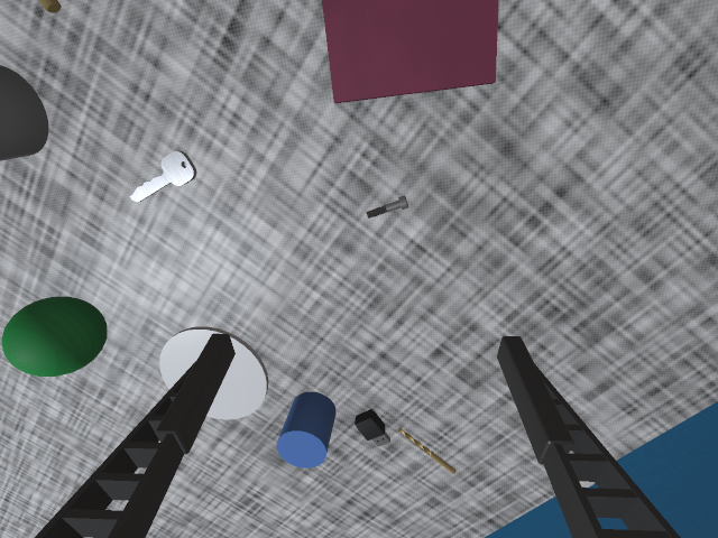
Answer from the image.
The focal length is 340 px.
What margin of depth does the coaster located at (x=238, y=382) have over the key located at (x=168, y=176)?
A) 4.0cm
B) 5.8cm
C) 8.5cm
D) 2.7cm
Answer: B) 5.8cm
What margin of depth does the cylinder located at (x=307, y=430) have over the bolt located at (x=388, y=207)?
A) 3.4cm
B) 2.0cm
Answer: A) 3.4cm
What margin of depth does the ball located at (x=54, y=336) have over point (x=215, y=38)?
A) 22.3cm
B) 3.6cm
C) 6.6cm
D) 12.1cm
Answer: B) 3.6cm
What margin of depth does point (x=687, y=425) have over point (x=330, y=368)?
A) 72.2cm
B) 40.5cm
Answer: A) 72.2cm
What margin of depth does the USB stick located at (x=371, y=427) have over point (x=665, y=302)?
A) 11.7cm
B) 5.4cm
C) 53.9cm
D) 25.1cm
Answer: B) 5.4cm
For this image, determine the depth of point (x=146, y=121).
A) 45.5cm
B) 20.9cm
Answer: B) 20.9cm
